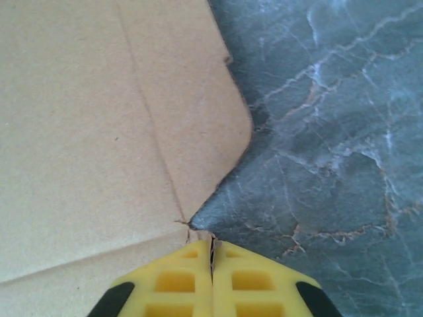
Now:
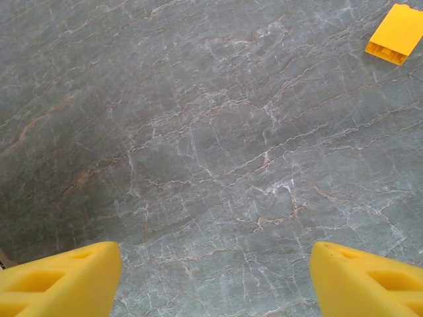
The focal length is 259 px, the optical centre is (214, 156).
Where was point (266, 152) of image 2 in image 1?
[316, 67]
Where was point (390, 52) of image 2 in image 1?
out of view
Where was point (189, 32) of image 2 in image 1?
out of view
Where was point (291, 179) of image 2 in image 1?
[386, 135]
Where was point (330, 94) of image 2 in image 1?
out of view
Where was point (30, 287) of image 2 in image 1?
on the gripper
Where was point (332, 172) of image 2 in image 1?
out of view
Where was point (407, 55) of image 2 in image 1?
out of view
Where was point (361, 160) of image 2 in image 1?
out of view
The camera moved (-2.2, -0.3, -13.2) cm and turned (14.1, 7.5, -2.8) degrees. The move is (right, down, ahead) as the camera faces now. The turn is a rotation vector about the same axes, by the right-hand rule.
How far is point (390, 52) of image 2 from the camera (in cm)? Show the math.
In image 1: out of view, so can't triangulate
Estimated depth: about 21.2 cm
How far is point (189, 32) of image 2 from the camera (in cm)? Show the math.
In image 1: out of view, so can't triangulate
Estimated depth: about 28.0 cm
